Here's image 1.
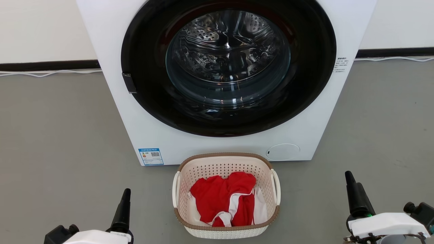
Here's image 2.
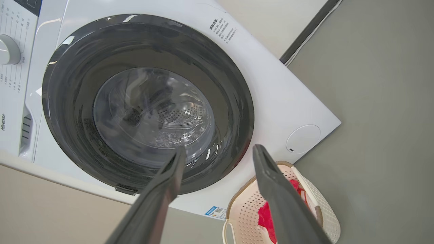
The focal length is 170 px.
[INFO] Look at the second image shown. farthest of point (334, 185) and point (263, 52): Point (334, 185)
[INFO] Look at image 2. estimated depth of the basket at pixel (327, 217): 350 mm
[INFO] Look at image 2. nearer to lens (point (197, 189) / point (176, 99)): Point (176, 99)
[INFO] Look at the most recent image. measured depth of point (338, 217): 440 mm
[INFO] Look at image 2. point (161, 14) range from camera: 315 mm
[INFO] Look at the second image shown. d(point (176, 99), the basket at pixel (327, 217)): 458 mm
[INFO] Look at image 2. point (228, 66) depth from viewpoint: 360 mm
